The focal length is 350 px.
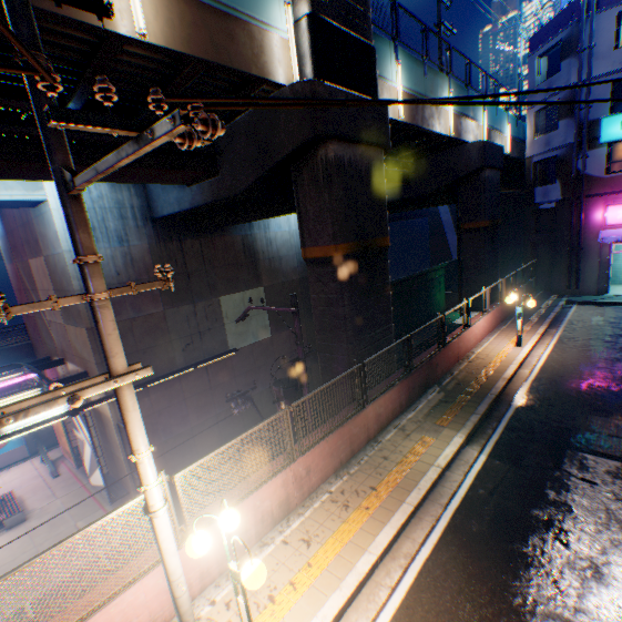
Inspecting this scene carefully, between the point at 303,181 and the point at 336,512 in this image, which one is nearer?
the point at 336,512

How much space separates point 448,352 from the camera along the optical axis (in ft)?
42.3

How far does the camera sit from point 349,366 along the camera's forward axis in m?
11.3

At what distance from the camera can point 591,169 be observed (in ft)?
65.7

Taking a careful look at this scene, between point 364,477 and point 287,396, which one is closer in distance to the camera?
point 364,477

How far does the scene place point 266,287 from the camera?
20.9 m

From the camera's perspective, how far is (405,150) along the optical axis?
19646mm

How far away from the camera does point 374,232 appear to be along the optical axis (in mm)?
11742

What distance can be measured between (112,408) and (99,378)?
12947mm

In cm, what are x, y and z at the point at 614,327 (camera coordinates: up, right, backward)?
(-79, 1384, -1585)

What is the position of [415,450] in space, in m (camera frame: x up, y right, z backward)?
(-3.47, 2.58, -8.57)

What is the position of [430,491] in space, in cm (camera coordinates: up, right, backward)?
(-390, 258, -740)

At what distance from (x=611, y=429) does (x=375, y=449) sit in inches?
236

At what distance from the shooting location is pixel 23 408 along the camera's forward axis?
130 inches

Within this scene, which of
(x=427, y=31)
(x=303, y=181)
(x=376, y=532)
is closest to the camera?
(x=376, y=532)

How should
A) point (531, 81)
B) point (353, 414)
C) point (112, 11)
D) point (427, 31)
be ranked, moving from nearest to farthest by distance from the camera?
1. point (112, 11)
2. point (353, 414)
3. point (427, 31)
4. point (531, 81)

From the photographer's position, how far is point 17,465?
22.0 meters

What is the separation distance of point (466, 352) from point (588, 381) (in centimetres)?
410

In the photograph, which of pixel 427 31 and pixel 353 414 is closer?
pixel 353 414

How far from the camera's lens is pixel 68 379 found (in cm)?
1506

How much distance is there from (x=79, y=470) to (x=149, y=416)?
877cm

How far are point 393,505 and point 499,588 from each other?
84.7 inches

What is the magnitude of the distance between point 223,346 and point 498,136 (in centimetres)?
2185
